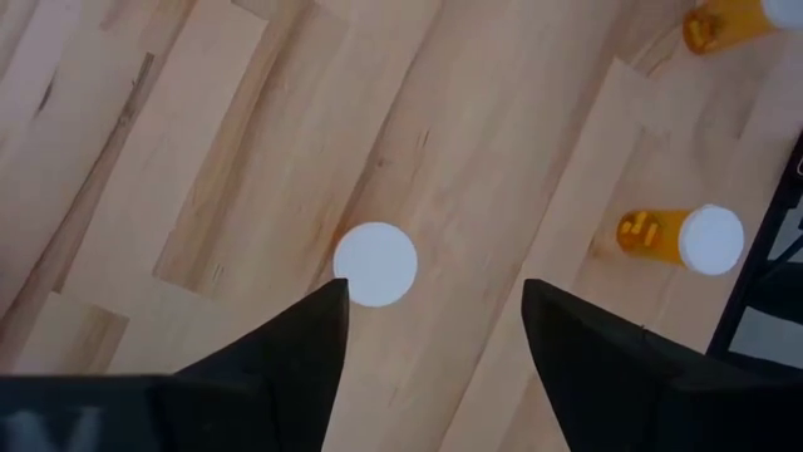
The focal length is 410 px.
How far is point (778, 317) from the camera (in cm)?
35.7
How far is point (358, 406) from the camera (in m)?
0.287
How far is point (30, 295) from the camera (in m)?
0.237
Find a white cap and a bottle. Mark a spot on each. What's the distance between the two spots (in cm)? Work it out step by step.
White cap: at (712, 231), depth ~ 26.2 cm
Bottle: at (725, 23), depth ~ 29.3 cm
Gap across the image ~ 15.5 cm
Depth gap = 29.3 - 26.2 = 3.1 cm
Total distance = sqrt(gap across the image**2 + depth gap**2) = sqrt(15.5**2 + 3.1**2) = 15.8 cm
